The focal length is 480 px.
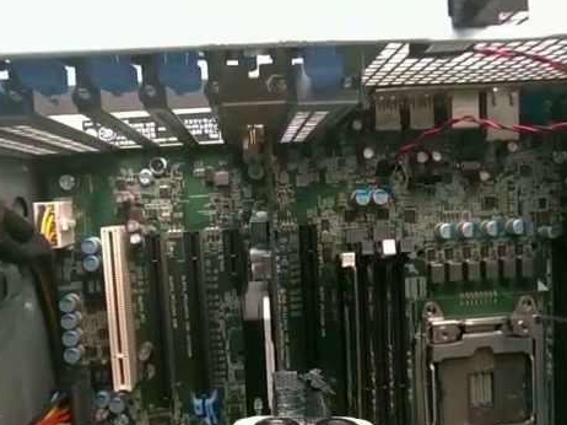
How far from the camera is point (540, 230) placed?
27.2 centimetres

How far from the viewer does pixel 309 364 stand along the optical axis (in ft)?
0.860

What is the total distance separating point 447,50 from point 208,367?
19.7 centimetres

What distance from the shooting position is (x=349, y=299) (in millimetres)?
247

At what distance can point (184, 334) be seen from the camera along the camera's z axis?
0.851ft

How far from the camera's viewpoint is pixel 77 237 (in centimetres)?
25.5

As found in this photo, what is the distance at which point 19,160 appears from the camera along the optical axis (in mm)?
238

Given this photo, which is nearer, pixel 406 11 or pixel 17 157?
pixel 406 11

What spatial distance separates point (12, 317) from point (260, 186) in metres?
0.138

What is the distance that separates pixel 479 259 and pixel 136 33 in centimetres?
22.4

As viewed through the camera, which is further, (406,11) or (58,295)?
(58,295)

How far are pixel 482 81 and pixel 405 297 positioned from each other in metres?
0.117

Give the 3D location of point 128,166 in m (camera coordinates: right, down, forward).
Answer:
(-0.083, -0.024, 0.257)

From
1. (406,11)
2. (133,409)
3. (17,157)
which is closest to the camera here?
(406,11)

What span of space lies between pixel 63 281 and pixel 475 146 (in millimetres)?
236

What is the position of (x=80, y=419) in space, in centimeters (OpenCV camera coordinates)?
(-10.4, 10.6, 23.9)

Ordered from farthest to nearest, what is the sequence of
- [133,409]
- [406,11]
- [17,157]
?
[133,409], [17,157], [406,11]

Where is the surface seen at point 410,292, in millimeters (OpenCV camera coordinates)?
(71, 45, 268)

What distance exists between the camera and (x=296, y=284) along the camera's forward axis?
0.263 meters

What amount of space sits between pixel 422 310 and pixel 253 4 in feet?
0.675

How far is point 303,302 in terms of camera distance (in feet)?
0.861

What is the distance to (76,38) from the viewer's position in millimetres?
109
